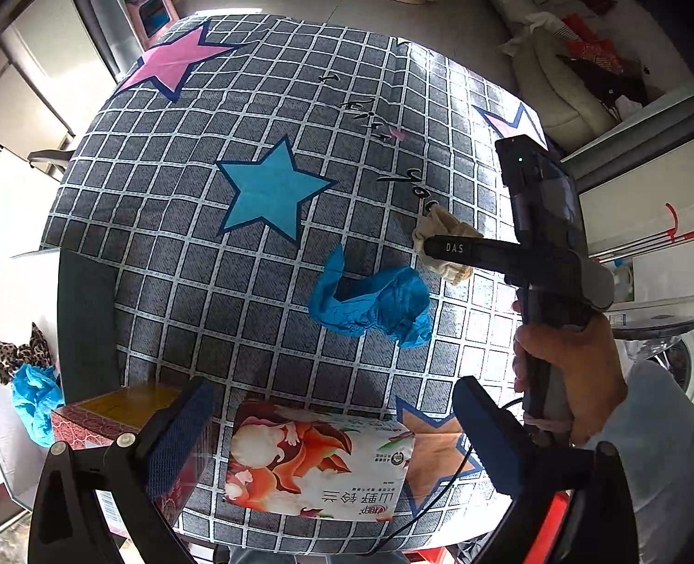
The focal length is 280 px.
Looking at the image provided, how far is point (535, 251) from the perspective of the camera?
0.14 meters

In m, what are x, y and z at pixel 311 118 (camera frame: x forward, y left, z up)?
(0.303, 0.040, 0.200)

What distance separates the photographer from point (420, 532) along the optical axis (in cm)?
24.1

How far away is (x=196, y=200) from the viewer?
0.26 metres

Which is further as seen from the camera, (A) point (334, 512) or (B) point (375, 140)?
(B) point (375, 140)

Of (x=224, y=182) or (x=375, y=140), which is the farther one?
(x=375, y=140)

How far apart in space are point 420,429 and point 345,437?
11.6cm

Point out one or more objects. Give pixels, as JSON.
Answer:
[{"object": "crumpled blue plastic cover", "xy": [35, 400]}]

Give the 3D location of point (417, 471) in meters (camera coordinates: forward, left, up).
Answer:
(0.258, -0.082, -0.209)

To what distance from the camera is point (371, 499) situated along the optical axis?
18.8 centimetres

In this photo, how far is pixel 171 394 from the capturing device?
21.1 cm

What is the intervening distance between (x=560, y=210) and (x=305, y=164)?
254 mm

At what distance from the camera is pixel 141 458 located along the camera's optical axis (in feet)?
0.17

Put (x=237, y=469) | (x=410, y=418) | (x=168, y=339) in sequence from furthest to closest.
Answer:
(x=410, y=418)
(x=168, y=339)
(x=237, y=469)

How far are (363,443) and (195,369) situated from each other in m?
0.17

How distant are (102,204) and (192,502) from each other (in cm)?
36.4

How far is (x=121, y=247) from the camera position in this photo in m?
0.24

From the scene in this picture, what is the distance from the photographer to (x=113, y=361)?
0.21 metres
